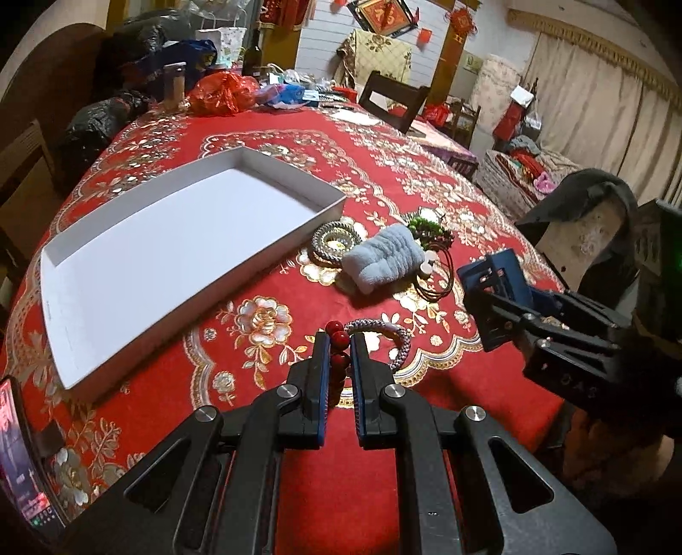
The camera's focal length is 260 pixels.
(1) Check if pixel (223, 419) is closer to camera than the red floral tablecloth located at (384, 171). Write 1 for yes and 0 for no.
Solution: 1
(2) Say whether pixel (156, 401) sits closer to the lens than pixel (368, 67) does. Write 1 for yes and 0 for no.
Solution: 1
(3) Pixel (530, 408) or pixel (229, 151): which one is nearer the camera?
Solution: pixel (530, 408)
(4) Tell me if pixel (264, 162) is beyond 600 mm from the camera. Write 1 for yes and 0 for no.
Solution: 0
(5) Looking at this photo, what's the depth of pixel (287, 333)? (in mm) No need to be exact.
Solution: 206
(6) Q: distance between pixel (368, 67) and the red floral tablecloth located at (384, 171)? (in mm) No need to be exact.
Solution: 2780
